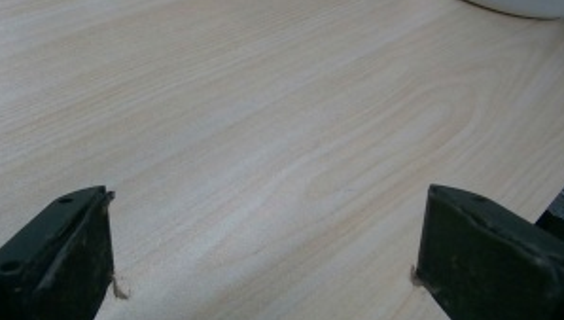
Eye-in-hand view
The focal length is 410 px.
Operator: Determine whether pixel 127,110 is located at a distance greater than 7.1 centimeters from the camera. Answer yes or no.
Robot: Yes
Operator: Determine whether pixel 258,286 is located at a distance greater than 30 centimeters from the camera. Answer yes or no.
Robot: No
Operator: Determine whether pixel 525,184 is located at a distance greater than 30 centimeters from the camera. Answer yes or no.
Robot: No
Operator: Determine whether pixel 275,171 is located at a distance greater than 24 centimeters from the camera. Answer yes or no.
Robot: No
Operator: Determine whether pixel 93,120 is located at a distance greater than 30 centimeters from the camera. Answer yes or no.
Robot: No
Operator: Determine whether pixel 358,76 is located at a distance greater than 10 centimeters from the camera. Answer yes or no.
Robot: Yes
